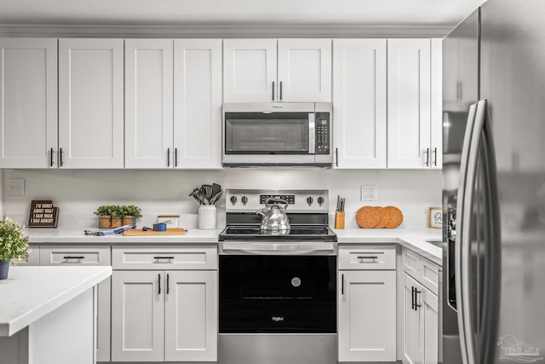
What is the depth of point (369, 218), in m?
3.668
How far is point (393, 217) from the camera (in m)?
3.670
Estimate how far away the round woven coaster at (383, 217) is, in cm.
366.4
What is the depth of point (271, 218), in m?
3.350
